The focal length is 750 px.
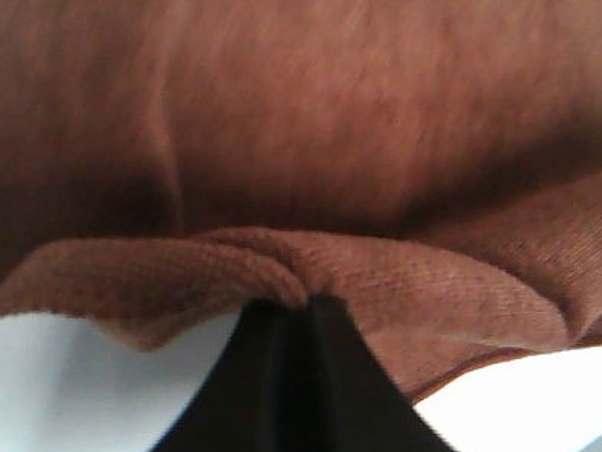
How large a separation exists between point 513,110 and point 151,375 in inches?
6.21

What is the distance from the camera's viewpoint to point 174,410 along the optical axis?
7.26 inches

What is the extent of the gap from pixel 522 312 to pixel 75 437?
0.108m

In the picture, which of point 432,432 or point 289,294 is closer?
point 432,432

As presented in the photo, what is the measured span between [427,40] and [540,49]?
66 millimetres

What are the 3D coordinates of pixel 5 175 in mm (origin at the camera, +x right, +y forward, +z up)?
(-56, 142, 10)

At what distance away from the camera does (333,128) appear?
0.664ft

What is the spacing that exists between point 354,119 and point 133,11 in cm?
7.6

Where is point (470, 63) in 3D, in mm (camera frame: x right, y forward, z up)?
(55, 242, 53)

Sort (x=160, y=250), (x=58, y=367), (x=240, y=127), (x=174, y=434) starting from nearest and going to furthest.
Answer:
(x=174, y=434), (x=160, y=250), (x=58, y=367), (x=240, y=127)

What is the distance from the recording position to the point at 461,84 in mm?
240

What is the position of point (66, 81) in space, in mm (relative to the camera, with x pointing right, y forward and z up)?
(-47, 146, 29)

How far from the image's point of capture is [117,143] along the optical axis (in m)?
0.156

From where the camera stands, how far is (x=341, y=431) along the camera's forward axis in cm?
8.3

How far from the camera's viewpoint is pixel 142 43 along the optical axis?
15.6cm

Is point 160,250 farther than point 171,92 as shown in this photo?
No

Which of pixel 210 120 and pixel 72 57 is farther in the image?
pixel 210 120

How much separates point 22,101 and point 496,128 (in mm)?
168

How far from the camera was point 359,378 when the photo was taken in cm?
9.4

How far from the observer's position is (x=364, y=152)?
0.213m

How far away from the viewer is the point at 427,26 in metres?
0.224

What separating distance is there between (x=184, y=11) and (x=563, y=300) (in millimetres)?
124

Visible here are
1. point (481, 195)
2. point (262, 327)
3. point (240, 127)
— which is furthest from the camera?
point (481, 195)
